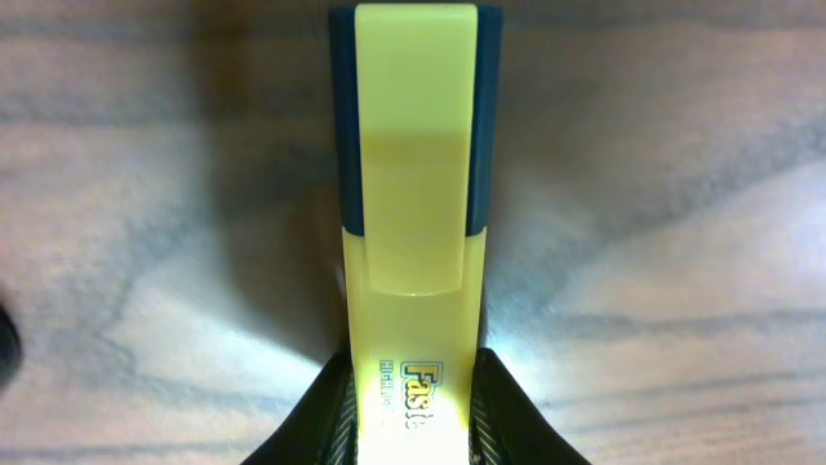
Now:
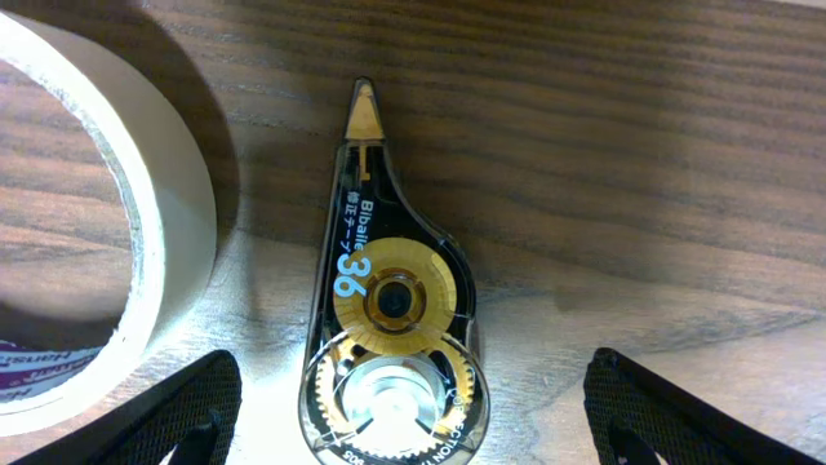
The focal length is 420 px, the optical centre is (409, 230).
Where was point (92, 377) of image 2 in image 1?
out of view
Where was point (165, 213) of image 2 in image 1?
out of view
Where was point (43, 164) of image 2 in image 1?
out of view
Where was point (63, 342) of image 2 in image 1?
out of view
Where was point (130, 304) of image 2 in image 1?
out of view
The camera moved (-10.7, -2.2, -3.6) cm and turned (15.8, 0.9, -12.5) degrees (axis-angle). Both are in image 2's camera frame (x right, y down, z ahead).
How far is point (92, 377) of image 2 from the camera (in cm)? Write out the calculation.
In image 1: out of view, so can't triangulate
Depth by eye ≈ 8.8 cm
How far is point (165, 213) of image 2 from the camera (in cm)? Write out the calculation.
In image 1: out of view, so can't triangulate
Depth by eye ≈ 8.3 cm
